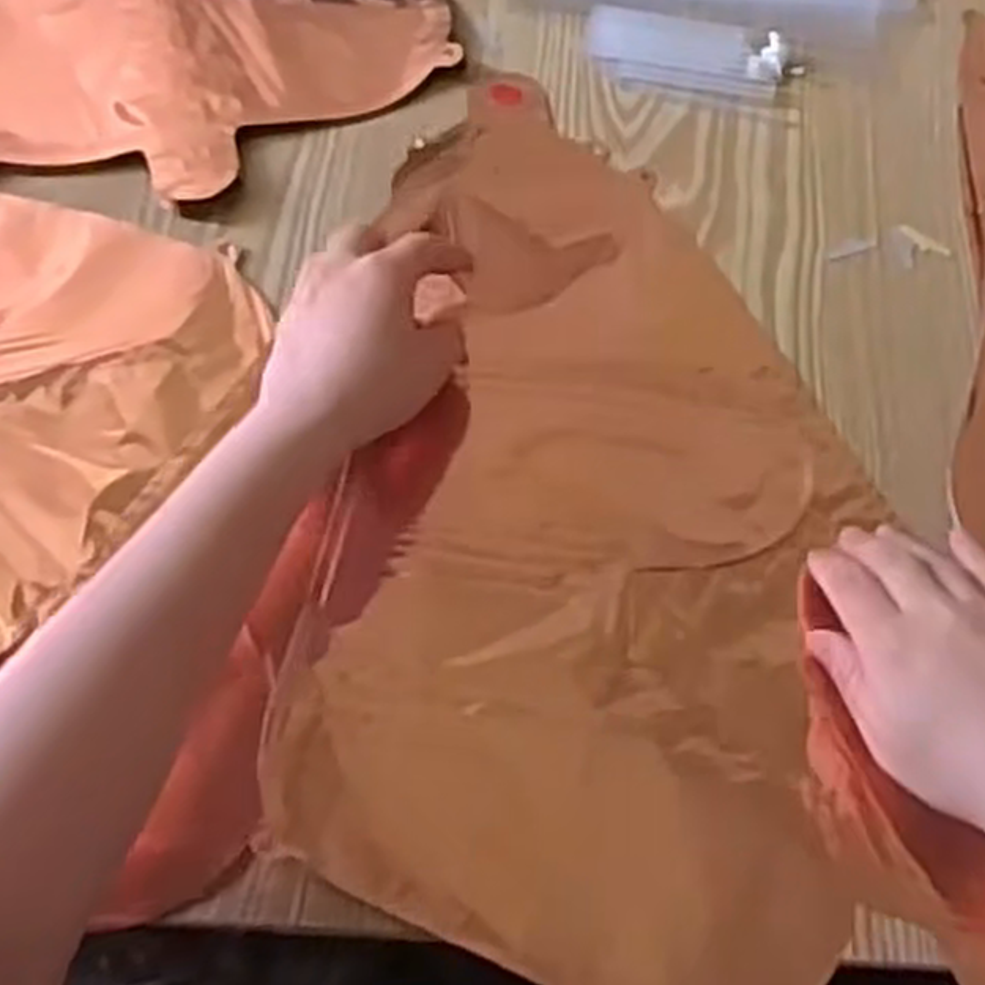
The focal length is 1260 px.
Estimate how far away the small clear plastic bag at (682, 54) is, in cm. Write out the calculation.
Edge pixels: (586, 37), (804, 72)
Real size ≈ 11.2 cm
Apparent size = sqrt((804 - 586)^2 + (72 - 37)^2) = 221 px
Distance from the camera = focal length * real size / apparent size = 1260 * 11.2 / 221 = 63.9 cm
